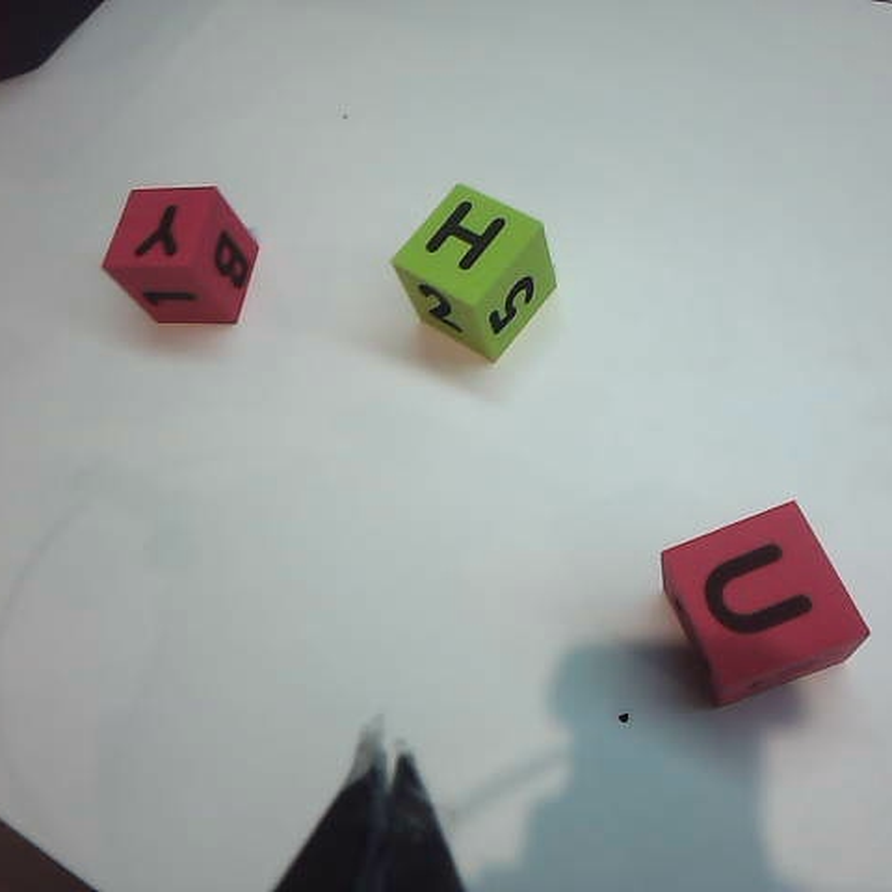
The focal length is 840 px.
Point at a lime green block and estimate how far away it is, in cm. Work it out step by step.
Pixel: (474, 268)
Edge pixels: (422, 224), (532, 313)
Size in the image = √((532 − 422)² + (313 − 224)²) = 141 px
Real size ≈ 6.6 cm
Depth = focal length × real size / size in the image = 840 × 6.6 / 141 = 39.3 cm
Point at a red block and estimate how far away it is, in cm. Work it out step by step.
Pixel: (762, 604)
Edge pixels: (688, 636), (833, 569)
Size in the image = √((833 − 688)² + (636 − 569)²) = 160 px
Real size ≈ 5.3 cm
Depth = focal length × real size / size in the image = 840 × 5.3 / 160 = 27.8 cm
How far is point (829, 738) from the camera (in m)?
0.306
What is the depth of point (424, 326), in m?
0.424
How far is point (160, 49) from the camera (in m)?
0.571
